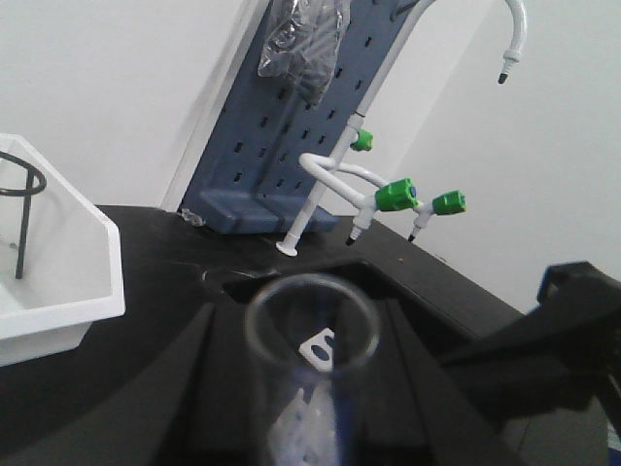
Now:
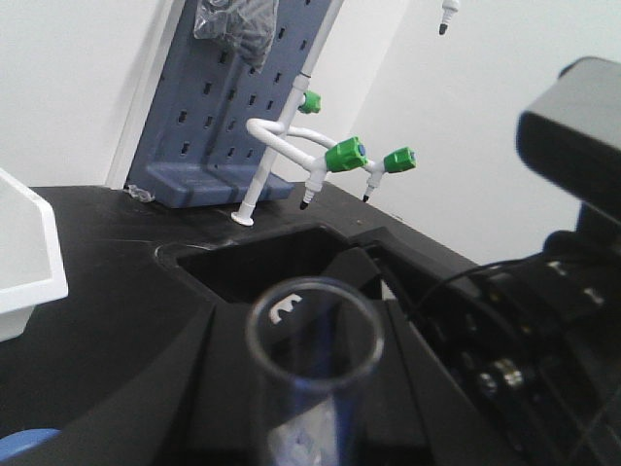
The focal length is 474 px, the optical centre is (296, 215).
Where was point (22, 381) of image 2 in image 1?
[74, 393]
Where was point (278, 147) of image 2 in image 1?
[328, 182]
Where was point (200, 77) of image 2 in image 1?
[259, 111]
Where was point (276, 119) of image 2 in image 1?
[328, 154]
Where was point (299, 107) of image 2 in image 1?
[352, 144]
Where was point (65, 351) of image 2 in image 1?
[115, 367]
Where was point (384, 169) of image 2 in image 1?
[432, 211]
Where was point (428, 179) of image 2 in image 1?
[478, 223]
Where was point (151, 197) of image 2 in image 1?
[202, 221]
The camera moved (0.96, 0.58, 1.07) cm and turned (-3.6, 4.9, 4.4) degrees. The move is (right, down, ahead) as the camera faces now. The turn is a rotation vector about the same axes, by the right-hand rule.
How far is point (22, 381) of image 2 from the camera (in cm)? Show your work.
Match in image 1: (74, 393)
Lens distortion: small
With the camera's turn undone = (74, 393) rotated by (3.6, -4.9, -4.4) degrees = (42, 385)
Disparity in x = 42 - 22 = 20 px
Pixels from centre = 42 - 296 = -254 px
Depth = (focal length * move right - pixels from centre * move ahead) / disparity = (474 * 0.96 - (-254) * 1.07) / 20 = (455.04 - (-271.78)) / 20 = 726.82 / 20 = 36.3 cm
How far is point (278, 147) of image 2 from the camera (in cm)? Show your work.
Match in image 1: (328, 182)
Lens distortion: small
With the camera's turn undone = (328, 182) rotated by (3.6, -4.9, -4.4) degrees = (284, 151)
Disparity in x = 284 - 278 = 6 px, too small to triangulate
Depth by eye ~ 70.4 cm
